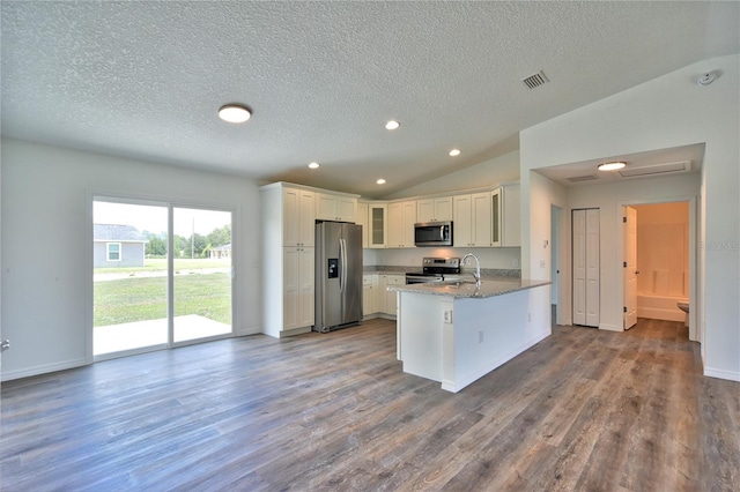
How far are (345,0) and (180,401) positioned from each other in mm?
3413

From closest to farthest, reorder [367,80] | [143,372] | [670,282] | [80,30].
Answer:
[80,30], [367,80], [143,372], [670,282]

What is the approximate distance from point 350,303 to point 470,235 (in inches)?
93.7

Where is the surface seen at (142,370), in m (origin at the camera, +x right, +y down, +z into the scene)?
(-2.53, 1.38, 3.77)

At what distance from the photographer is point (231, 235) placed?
526 cm

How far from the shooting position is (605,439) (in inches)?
92.8

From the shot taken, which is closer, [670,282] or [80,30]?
[80,30]

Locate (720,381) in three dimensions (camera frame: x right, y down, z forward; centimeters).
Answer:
(348, 135, 336)

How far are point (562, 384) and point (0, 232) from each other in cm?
578

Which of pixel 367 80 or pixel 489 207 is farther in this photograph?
pixel 489 207

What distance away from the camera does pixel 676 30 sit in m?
2.89

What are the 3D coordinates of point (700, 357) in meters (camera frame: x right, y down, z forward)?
(3.96, 1.34, 4.06)

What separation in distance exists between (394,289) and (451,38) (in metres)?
2.30

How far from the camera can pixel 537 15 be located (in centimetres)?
253

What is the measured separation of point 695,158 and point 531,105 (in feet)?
6.93

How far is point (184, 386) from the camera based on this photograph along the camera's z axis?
331cm

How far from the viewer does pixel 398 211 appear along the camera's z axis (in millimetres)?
6754

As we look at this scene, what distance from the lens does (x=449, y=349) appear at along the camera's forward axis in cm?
323

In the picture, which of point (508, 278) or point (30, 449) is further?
point (508, 278)

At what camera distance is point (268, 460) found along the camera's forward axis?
214 centimetres

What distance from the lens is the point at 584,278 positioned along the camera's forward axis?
5812 mm

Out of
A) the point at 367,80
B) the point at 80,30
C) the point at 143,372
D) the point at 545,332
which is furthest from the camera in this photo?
the point at 545,332

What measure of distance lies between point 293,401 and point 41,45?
317 centimetres
